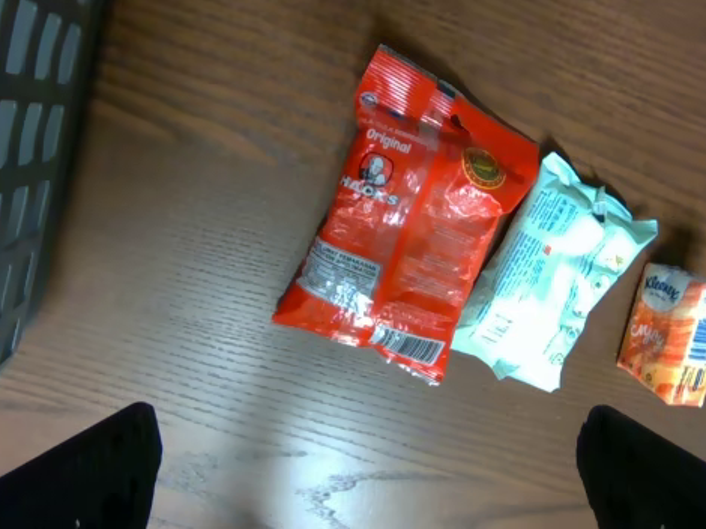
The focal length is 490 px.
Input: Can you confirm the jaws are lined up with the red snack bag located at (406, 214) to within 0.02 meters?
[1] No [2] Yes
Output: [1] No
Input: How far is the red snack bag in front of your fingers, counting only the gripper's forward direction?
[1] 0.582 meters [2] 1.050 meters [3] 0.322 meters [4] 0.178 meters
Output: [4] 0.178 meters
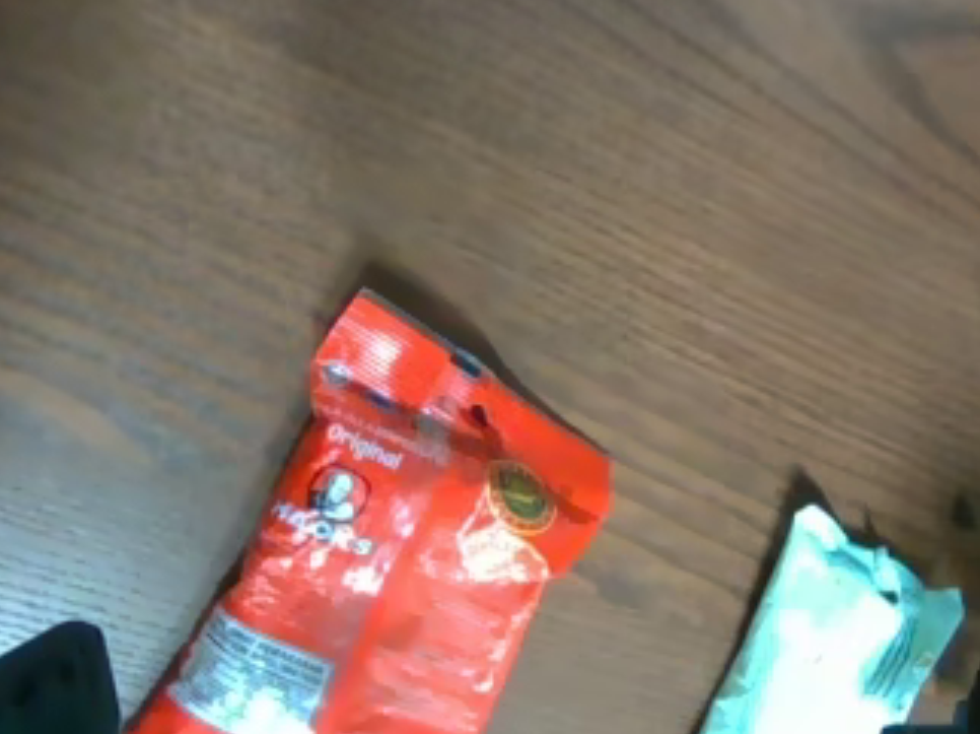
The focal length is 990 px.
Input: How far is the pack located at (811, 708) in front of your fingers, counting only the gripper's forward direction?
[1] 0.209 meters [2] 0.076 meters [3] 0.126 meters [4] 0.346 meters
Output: [1] 0.209 meters
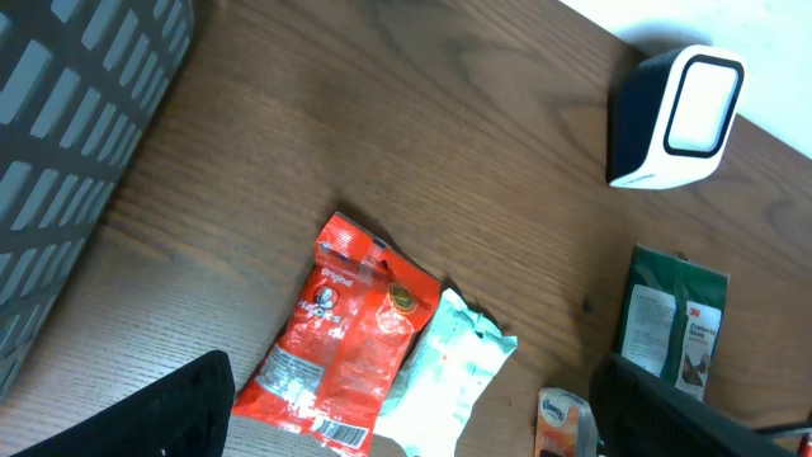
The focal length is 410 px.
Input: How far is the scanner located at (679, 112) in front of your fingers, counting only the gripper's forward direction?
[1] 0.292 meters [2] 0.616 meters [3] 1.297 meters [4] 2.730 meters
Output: [1] 0.292 meters
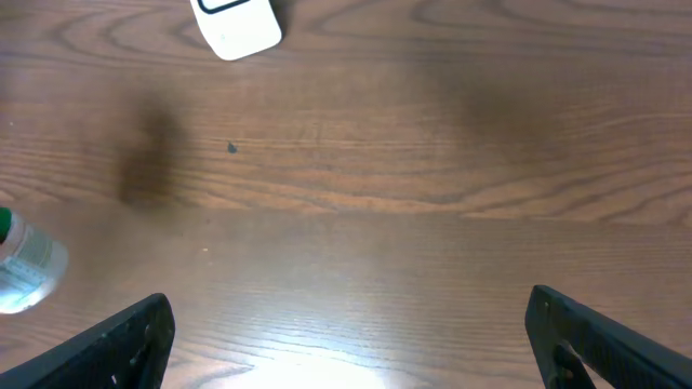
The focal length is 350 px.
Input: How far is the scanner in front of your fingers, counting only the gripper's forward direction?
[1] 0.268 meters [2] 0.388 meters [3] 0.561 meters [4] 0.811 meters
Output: [2] 0.388 meters
